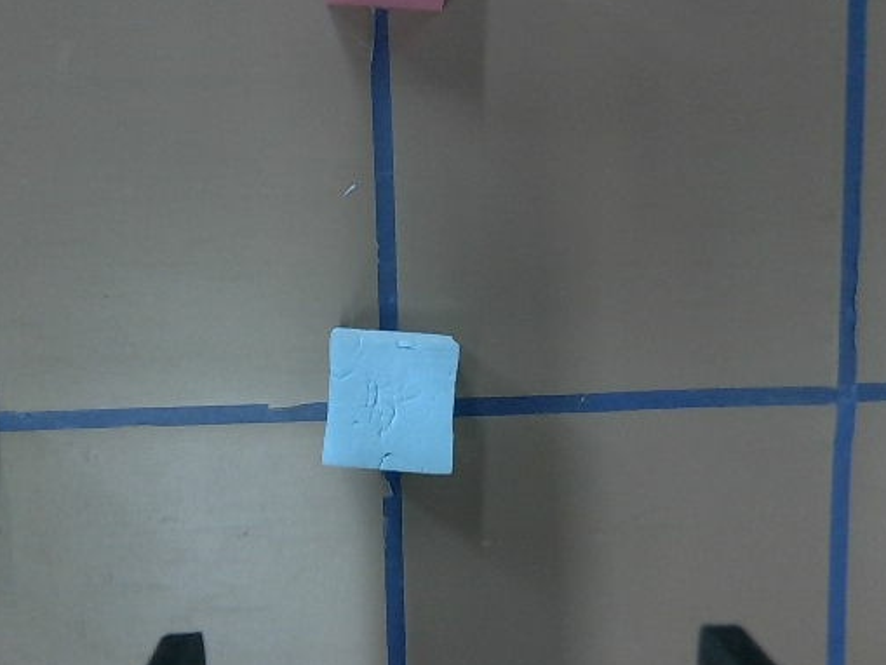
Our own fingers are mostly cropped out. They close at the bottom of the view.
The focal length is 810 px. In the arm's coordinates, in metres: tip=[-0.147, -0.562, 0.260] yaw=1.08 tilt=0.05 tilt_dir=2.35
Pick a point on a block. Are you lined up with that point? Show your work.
Block: pixel (392, 380)
Where the gripper would land: (408, 455)
Gap right in the image ≈ -0.006 m
Gap up in the image ≈ 0.034 m
Image right, in the arm's axes = (cos(yaw), sin(yaw)) = (cos(1.08), sin(1.08)) = (0.471, 0.882)
Image up, in the arm's axes = (-sin(yaw), cos(yaw)) = (-0.882, 0.471)
Move = gap right · image right + gap up · image up = -0.006 · (0.471, 0.882) + 0.034 · (-0.882, 0.471) = (-0.033, 0.011) m
New position = tip + move = (-0.147, -0.562) + (-0.033, 0.011) = (-0.180, -0.551) m
Distance to move = √((-0.033)² + 0.011²) = 0.035 m
Lined up (within 0.02 m)? 0.035 ≥ 0.02, so no
